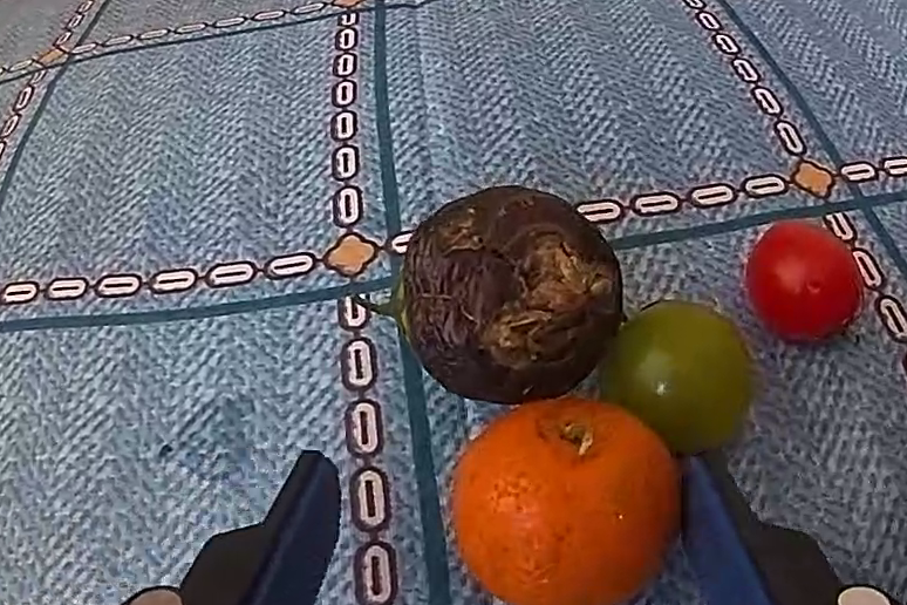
1. How far is the dark brown fruit seen at (509, 281) from where the picture was taken? Give it in centimeters. Tell me briefly.
Somewhere near 12 centimeters.
2. Could you tell me whether the dark brown fruit seen at (509, 281) would fit into a gap 2.2 centimeters wide? (Y/N)
N
3. Please give distance of the red tomato seen at (802, 276) from the green fruit seen at (677, 366). Give it in centimeters. Tell me briefly.
Close to 4 centimeters.
4. What's the depth of the green fruit seen at (677, 366) in this frame? Give it in centimeters. Tell me briefly.
The depth is 13 centimeters.
